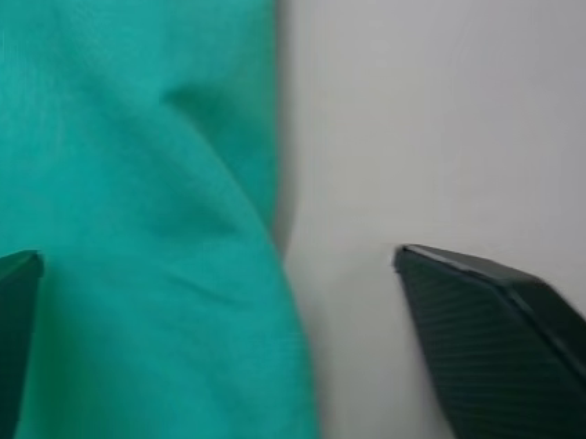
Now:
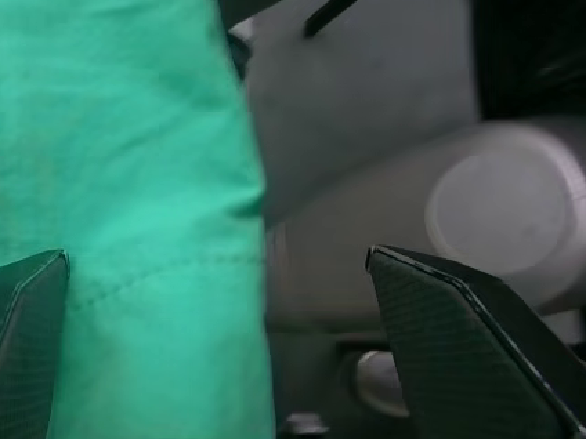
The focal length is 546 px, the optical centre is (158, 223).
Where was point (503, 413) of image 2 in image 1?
on the gripper
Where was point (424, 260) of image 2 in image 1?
on the gripper
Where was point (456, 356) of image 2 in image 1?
on the gripper
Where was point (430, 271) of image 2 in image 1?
on the gripper
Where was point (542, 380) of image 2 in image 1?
on the gripper
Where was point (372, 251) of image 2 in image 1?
on the gripper
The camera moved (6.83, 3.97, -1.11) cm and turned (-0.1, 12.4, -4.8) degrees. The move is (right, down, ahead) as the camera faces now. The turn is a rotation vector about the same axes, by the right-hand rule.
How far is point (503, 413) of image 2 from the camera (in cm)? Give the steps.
Match in image 1: it moves with the camera, so can't triangulate
Depth ≈ 6.7 cm
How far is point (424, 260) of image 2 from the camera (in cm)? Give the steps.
Match in image 1: it moves with the camera, so can't triangulate
Depth ≈ 8.9 cm
